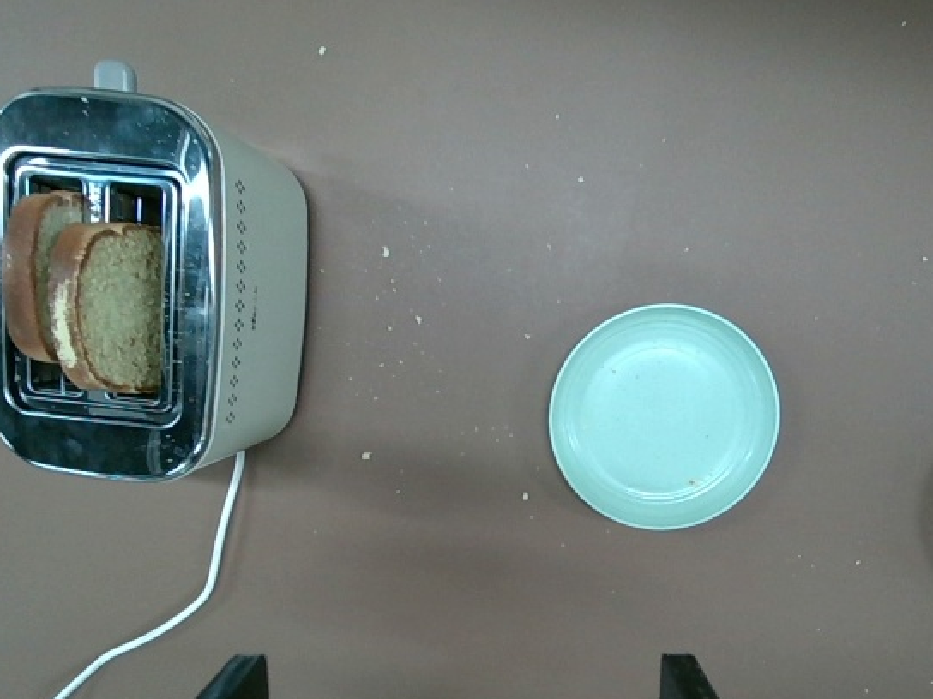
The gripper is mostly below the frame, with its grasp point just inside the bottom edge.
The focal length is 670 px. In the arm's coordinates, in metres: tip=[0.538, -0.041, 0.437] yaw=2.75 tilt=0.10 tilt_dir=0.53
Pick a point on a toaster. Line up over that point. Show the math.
Toaster: at (146, 161)
Going straight down, the gripper lands at: (527, 401)
Gap right in the image: about -0.227 m
Gap up in the image: about 0.180 m
Image right, in the arm's axes = (cos(yaw), sin(yaw)) = (cos(2.75), sin(2.75)) = (-0.924, 0.382)
Image up, in the arm's axes = (-sin(yaw), cos(yaw)) = (-0.382, -0.924)
Move = gap right * image right + gap up * image up = -0.227 * (-0.924, 0.382) + 0.180 * (-0.382, -0.924) = (0.141, -0.253) m
Goal = tip + move = (0.538, -0.041) + (0.141, -0.253) = (0.679, -0.294) m
Length of the move = sqrt(0.141^2 + (-0.253)^2) = 0.290 m
Lined up to begin with (within 0.02 m)? 0.290 >= 0.02, so no
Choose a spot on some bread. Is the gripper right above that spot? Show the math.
Bread: at (108, 264)
Going straight down, the gripper lands at: (527, 401)
Gap right in the image: about -0.243 m
Gap up in the image: about 0.117 m
Image right, in the arm's axes = (cos(yaw), sin(yaw)) = (cos(2.75), sin(2.75)) = (-0.924, 0.382)
Image up, in the arm's axes = (-sin(yaw), cos(yaw)) = (-0.382, -0.924)
Move = gap right * image right + gap up * image up = -0.243 * (-0.924, 0.382) + 0.117 * (-0.382, -0.924) = (0.180, -0.201) m
Goal = tip + move = (0.538, -0.041) + (0.180, -0.201) = (0.718, -0.242) m
Length of the move = sqrt(0.180^2 + (-0.201)^2) = 0.270 m
Lined up (within 0.02 m)? 0.270 >= 0.02, so no
